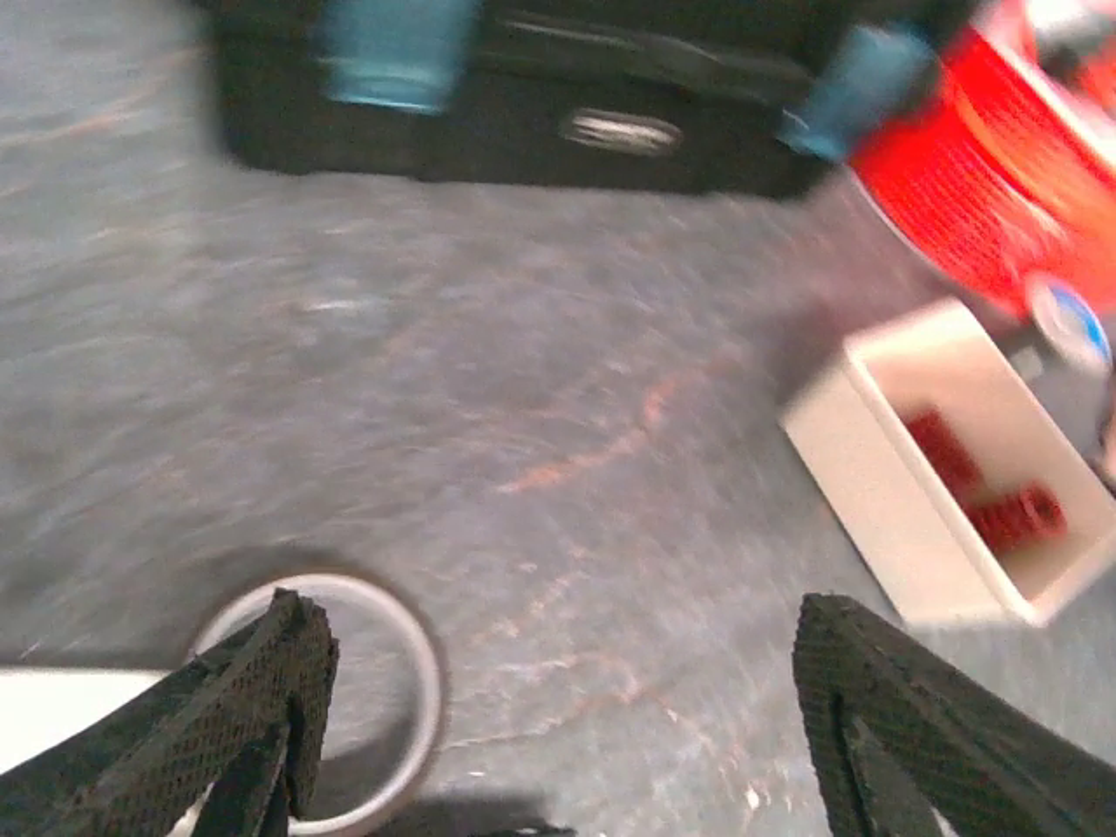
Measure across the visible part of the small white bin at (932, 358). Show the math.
Physical span ≈ 15.0 cm
Edge pixels: (844, 340), (1052, 618)
Span in the image = √((1052 - 844)² + (618 - 340)²) = 347 px
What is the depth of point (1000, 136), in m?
0.444
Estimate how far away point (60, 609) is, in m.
0.234
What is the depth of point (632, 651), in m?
0.299
